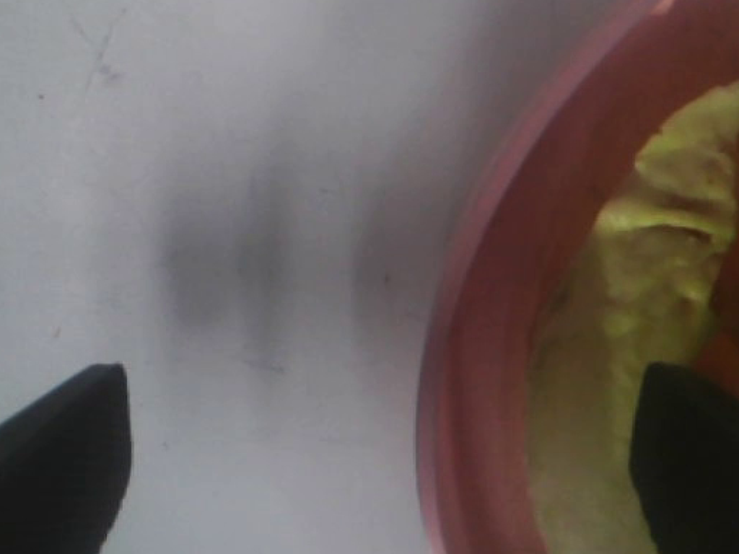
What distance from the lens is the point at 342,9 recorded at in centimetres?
13.9

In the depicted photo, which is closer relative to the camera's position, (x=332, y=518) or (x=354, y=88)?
(x=354, y=88)

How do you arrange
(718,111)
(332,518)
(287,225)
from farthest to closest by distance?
(332,518) > (287,225) > (718,111)

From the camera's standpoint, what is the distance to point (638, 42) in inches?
5.12

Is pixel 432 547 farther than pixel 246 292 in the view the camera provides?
Yes

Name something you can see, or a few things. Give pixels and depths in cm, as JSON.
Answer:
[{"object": "pink plate", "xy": [503, 286], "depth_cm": 14.5}, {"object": "sandwich", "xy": [645, 270], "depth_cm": 13.6}]

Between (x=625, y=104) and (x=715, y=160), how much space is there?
19 mm

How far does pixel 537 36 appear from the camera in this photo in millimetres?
144

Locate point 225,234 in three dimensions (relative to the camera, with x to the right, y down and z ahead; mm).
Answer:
(-30, -9, 151)

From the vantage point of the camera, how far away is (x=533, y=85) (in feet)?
0.481

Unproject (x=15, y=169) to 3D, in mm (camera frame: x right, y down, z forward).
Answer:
(-70, -21, 143)

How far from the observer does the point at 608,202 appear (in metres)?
0.137

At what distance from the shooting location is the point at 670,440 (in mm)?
110

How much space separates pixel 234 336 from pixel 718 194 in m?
0.100

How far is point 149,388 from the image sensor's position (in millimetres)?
159

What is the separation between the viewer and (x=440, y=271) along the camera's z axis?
156 millimetres

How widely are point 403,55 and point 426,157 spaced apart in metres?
0.021
